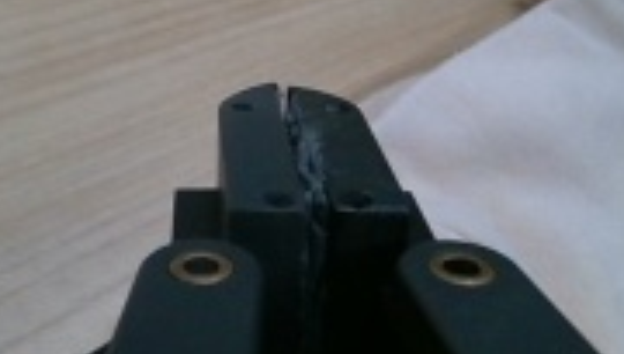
Query: Which is farther out, the spot at x=604, y=324 or the spot at x=26, y=196?
Result: the spot at x=604, y=324
Query: Looking at this photo, what's the depth of the spot at x=317, y=74?
Result: 18.4cm
Query: Which one's nearer, the spot at x=556, y=223 or the spot at x=157, y=196?
Result: the spot at x=157, y=196
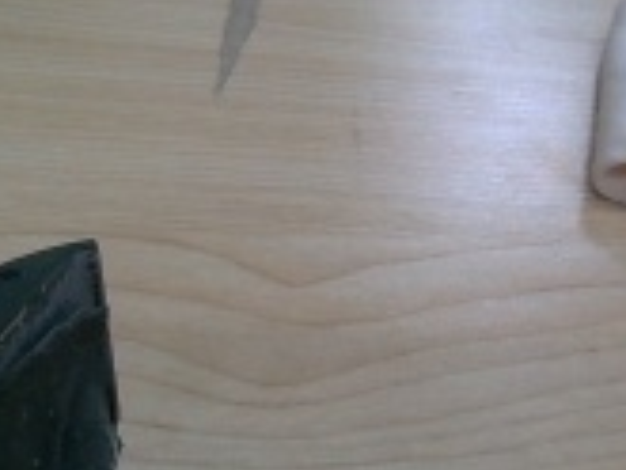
Query: Which is farther out, the spot at x=495, y=411 or the spot at x=521, y=180?
Result: the spot at x=521, y=180
Query: Looking at this photo, what's the depth of the spot at x=138, y=293?
Result: 16.1cm
Query: Which one's nearer, the spot at x=32, y=210 or the spot at x=498, y=100?
Result: the spot at x=32, y=210
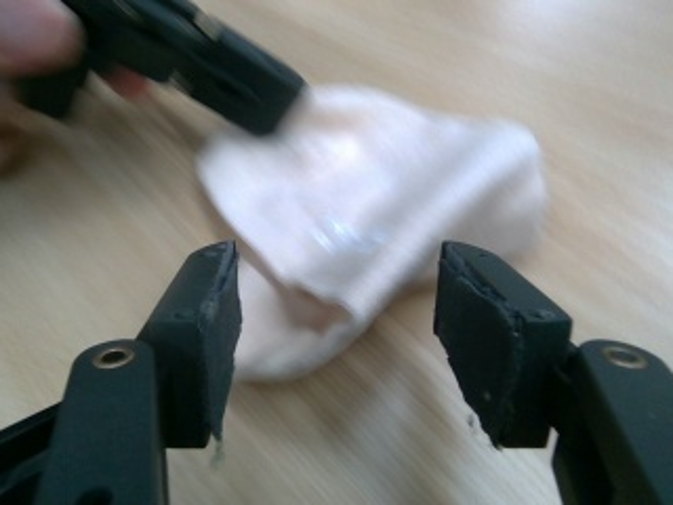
Query: Which is farther out, the spot at x=1, y=211 or the spot at x=74, y=346?
Result: the spot at x=1, y=211
Query: Looking at this photo, what's the depth of the spot at x=314, y=261?
Result: 13.4cm
Query: Which one's nearer, the spot at x=465, y=434 or the spot at x=436, y=36?
Result: the spot at x=465, y=434
